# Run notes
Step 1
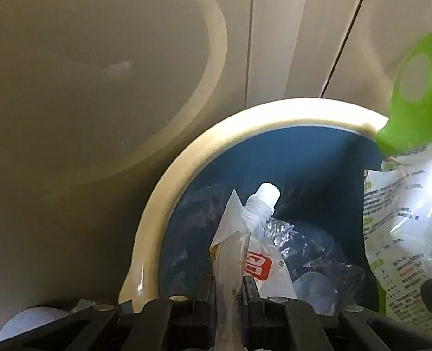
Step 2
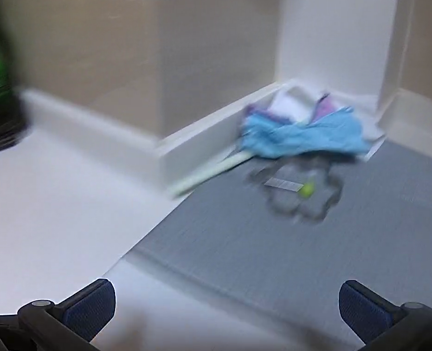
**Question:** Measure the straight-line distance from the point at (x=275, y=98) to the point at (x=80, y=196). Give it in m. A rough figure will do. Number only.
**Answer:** 0.28

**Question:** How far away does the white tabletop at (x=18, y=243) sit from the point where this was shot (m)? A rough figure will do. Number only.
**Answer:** 0.31

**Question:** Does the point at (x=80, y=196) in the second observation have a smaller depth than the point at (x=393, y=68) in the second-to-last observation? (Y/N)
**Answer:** N

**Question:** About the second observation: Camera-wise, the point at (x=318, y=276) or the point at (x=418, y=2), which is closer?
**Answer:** point at (x=318, y=276)

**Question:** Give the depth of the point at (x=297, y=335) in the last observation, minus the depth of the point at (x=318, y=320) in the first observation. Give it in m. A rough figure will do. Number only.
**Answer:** 0.14

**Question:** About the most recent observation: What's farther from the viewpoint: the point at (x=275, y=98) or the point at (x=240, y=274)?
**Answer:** point at (x=275, y=98)

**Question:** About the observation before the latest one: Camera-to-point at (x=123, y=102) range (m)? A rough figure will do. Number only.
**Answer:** 0.22

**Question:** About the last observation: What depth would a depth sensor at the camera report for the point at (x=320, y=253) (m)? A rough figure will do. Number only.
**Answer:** 0.29

